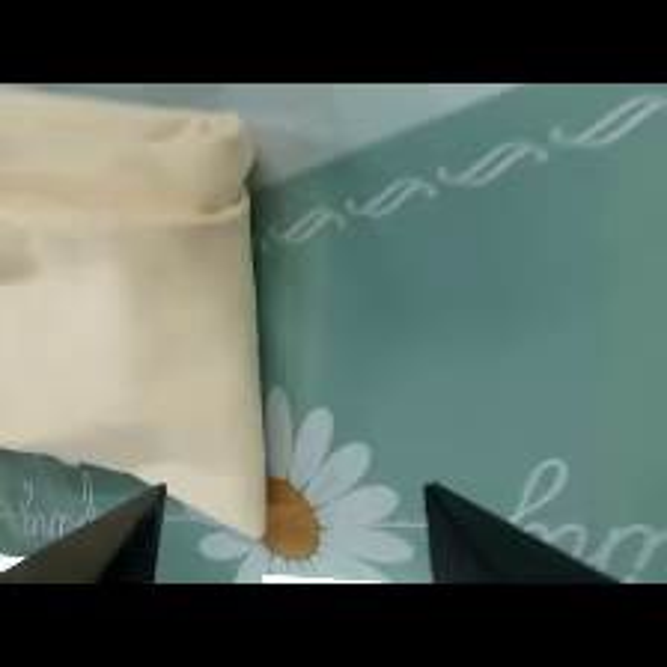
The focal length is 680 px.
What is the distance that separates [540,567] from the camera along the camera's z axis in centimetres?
13.9

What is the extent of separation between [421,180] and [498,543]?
12.6 cm

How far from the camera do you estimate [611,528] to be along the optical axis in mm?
220

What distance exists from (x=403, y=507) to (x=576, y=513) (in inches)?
2.53

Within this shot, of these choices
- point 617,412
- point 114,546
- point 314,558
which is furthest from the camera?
point 314,558

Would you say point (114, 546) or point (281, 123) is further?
point (281, 123)

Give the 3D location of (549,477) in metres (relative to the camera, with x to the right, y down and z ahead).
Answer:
(0.086, 0.036, 0.227)

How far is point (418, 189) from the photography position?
0.227 metres

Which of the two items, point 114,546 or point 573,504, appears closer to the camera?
point 114,546

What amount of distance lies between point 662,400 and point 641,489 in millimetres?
30

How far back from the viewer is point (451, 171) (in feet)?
0.721

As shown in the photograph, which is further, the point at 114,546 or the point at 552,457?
the point at 552,457

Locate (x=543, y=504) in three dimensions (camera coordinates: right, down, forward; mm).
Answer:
(86, 45, 231)

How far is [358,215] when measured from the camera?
24.3 cm

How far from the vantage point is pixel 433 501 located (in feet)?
0.610

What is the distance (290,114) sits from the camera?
249mm

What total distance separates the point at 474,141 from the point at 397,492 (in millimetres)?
131

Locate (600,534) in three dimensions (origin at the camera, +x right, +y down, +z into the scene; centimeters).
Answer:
(10.1, 5.3, 22.2)

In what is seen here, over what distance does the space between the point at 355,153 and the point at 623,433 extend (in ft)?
0.416

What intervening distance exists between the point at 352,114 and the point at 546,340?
10.0 centimetres

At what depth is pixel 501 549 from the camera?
0.148 meters

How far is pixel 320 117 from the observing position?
0.795 ft

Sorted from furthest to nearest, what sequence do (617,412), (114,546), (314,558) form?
(314,558) → (617,412) → (114,546)
